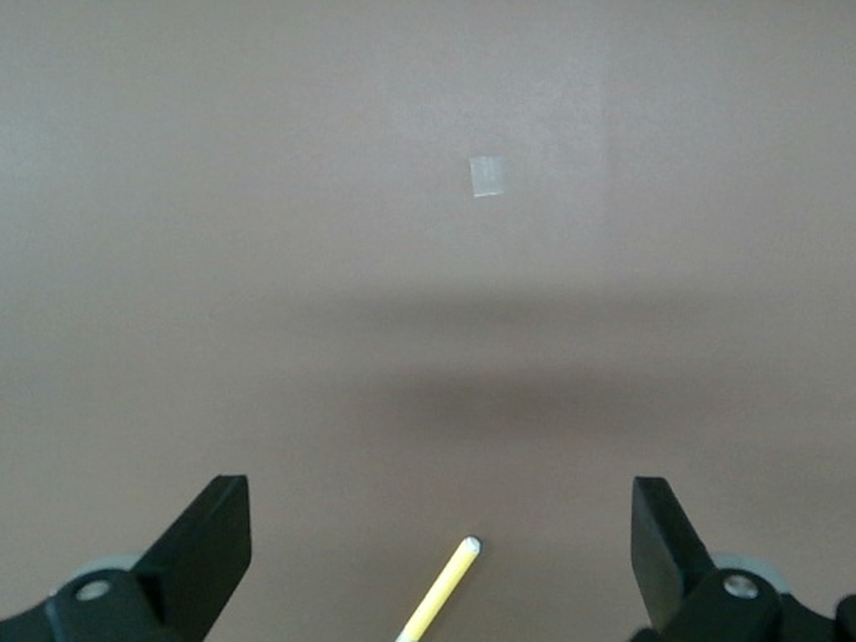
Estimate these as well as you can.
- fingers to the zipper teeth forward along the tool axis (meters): Not in this picture.
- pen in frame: True.
